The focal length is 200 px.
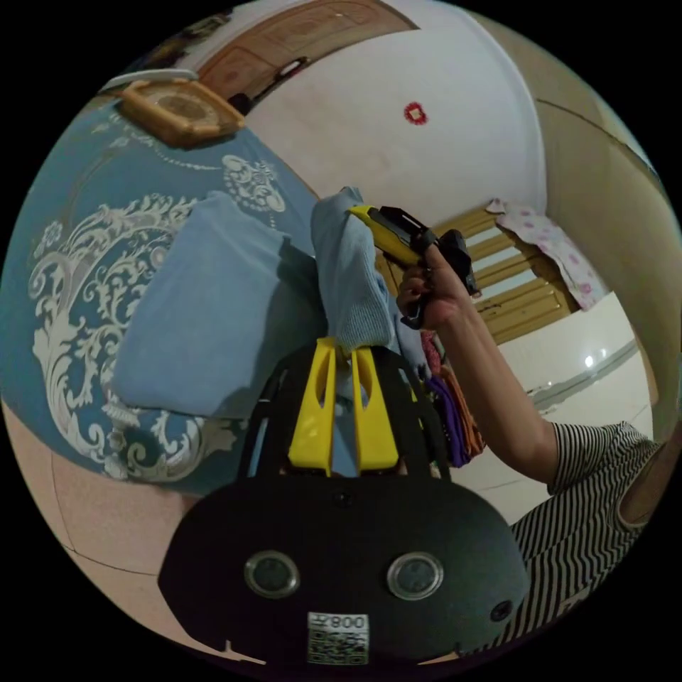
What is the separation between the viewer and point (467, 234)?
201.7cm

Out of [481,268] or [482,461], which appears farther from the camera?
[481,268]

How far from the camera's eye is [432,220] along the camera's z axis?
7.490 ft

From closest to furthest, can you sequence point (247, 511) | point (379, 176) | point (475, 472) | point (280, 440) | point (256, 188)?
1. point (247, 511)
2. point (280, 440)
3. point (256, 188)
4. point (475, 472)
5. point (379, 176)

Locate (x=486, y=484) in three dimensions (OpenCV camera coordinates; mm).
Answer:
(1151, 1104, 1126)

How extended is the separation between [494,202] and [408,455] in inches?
131.70

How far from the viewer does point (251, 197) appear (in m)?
0.38

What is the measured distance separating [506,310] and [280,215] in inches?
80.53

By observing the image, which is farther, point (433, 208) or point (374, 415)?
point (433, 208)

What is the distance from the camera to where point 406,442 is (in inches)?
2.63

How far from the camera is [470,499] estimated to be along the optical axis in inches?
1.69

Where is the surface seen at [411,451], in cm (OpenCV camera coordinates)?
(2.5, 3.7, 6.4)

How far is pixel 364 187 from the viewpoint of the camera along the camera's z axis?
6.212 feet

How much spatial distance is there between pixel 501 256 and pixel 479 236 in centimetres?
43.0

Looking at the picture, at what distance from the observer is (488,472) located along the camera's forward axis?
116.0cm

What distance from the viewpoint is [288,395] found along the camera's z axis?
85 millimetres

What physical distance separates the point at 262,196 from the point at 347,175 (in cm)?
204.6

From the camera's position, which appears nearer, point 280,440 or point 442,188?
point 280,440

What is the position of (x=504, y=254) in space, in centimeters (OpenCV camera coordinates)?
(182.7, -105.3, 167.1)

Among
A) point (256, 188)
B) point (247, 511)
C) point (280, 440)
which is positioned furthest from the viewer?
point (256, 188)

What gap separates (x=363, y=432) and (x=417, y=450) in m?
0.02

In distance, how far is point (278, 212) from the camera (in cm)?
45.0

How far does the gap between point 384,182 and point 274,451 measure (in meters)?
2.69
